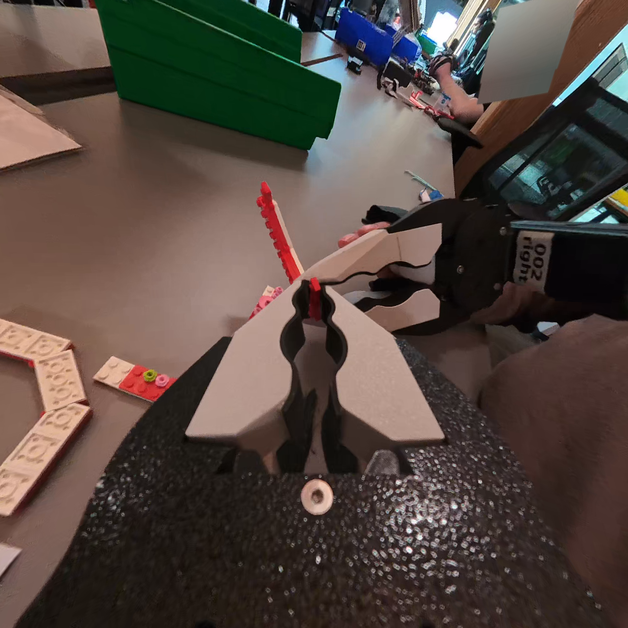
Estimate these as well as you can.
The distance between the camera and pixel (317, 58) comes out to 0.936 meters.
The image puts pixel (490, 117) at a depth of 1.191 meters.
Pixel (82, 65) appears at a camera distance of 0.329 meters.
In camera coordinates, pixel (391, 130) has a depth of 0.768 meters.
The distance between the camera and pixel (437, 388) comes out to 0.076 meters.
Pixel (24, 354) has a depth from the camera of 0.146 meters.
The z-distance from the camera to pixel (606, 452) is 0.175 meters.
